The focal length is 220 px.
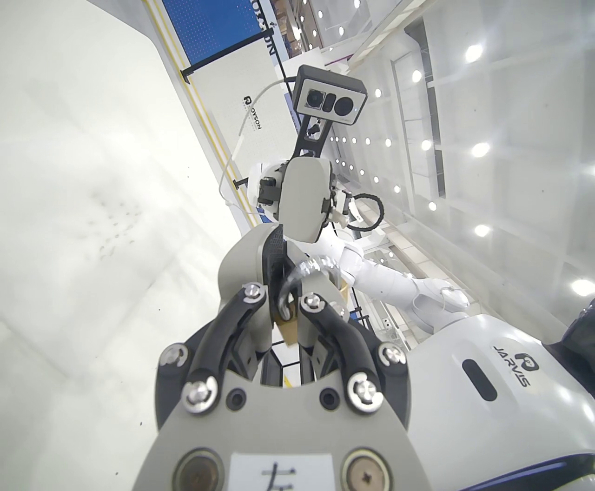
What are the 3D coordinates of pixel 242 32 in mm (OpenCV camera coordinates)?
(-543, -2502, 2459)

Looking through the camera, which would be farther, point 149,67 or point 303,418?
point 149,67

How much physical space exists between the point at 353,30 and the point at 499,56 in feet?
17.951

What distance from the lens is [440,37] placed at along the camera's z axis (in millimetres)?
6797

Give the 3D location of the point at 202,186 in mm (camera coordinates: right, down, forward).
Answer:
(-232, -160, 590)

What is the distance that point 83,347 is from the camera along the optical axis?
0.201m

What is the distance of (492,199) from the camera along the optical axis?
22.208 feet

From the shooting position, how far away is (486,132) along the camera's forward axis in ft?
21.752

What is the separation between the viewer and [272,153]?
315.1 centimetres

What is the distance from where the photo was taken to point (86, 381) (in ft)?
0.636

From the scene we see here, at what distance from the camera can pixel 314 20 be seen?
353.80 inches

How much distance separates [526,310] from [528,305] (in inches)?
6.43

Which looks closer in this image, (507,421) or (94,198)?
(94,198)

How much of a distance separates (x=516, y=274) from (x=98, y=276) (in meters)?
9.458

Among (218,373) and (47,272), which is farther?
(47,272)

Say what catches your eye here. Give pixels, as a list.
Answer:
- lock (286, 301)

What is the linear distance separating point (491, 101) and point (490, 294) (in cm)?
608.0

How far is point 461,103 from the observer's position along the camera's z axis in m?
7.047
